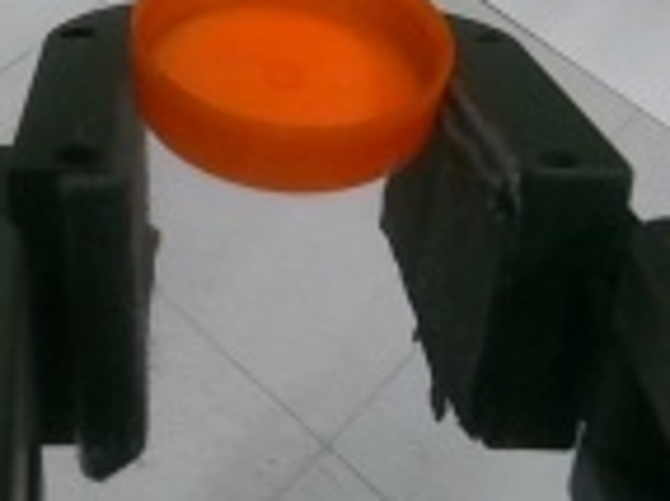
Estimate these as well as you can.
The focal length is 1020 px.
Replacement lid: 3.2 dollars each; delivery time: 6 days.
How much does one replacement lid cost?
3.2 dollars
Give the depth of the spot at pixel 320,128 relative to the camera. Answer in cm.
9.5
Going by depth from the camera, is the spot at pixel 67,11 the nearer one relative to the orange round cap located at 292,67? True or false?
False
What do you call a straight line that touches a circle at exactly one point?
It is called a tangent.
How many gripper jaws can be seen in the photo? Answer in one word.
Two
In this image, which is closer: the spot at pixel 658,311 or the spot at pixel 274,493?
spot at pixel 658,311
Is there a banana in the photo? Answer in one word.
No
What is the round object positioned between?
It is between the two dark jaws of the gripper.
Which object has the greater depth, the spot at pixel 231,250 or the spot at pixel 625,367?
spot at pixel 231,250
